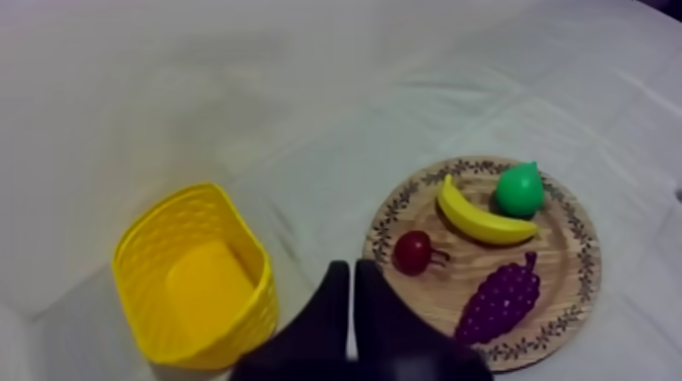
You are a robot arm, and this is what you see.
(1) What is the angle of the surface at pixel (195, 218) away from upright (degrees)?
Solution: 8 deg
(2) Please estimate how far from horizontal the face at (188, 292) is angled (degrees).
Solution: 2 deg
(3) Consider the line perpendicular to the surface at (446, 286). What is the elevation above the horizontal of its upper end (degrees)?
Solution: 89 deg
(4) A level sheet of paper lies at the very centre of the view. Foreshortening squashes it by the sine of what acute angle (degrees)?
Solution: 49 deg
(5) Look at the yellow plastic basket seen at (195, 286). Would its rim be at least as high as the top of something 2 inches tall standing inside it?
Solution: yes
